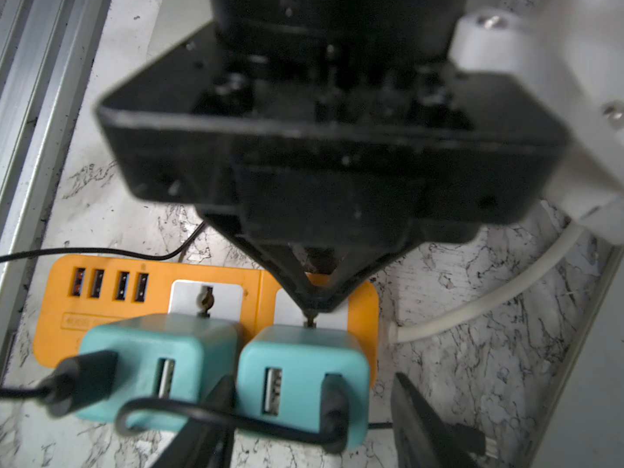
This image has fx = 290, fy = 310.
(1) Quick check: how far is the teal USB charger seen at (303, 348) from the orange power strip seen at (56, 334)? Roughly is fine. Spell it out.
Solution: Twelve centimetres.
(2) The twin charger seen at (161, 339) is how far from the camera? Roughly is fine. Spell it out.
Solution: Nine centimetres.
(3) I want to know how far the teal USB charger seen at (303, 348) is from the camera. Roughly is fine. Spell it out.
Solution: Nine centimetres.
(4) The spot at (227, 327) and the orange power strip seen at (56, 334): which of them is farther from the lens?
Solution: The orange power strip seen at (56, 334).
